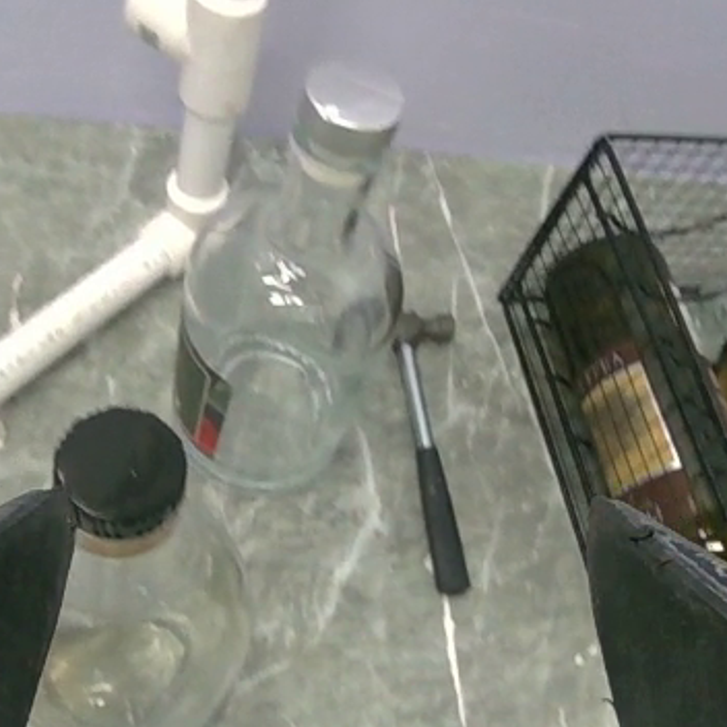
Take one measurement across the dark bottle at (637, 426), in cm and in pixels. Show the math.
True span: about 6.7 cm
Opposite edges: (593, 446), (712, 394)
Apparent span = sqrt((712 - 593)^2 + (446 - 394)^2) = 130 px
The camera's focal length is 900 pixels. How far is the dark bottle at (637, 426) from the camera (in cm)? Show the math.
Depth = focal length * true span / apparent span = 900 * 6.7 / 130 = 46.4 cm
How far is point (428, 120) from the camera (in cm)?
58.9
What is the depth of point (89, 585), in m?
0.22
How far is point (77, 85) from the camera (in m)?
0.53
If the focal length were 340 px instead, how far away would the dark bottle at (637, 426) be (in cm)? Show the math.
Depth = focal length * true span / apparent span = 340 * 6.7 / 130 = 17.5 cm
